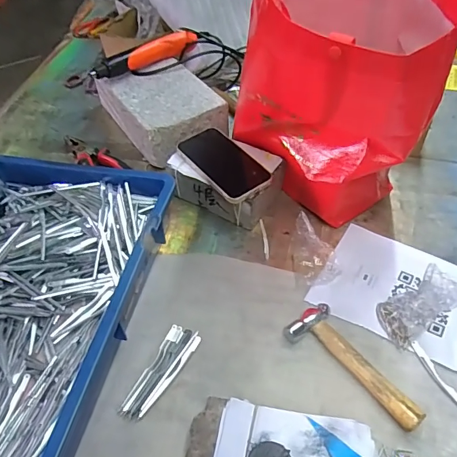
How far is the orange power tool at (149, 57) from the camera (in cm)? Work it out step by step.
Edge pixels: (92, 76), (197, 36)
True size across the line of sight ≈ 20.1 cm
Size in pixels = √((197 - 92)² + (76 - 36)²) = 112 px
Focal length ≈ 420 px
Depth = focal length × true size / size in pixels = 420 × 20.1 / 112 = 75.4 cm
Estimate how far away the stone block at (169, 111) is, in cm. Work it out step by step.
Edge pixels: (121, 130), (207, 85)
True size across the line of sight ≈ 17.0 cm
Size in pixels = √((207 - 121)² + (130 - 85)²) = 97 px
Depth = focal length × true size / size in pixels = 420 × 17.0 / 97 = 73.6 cm
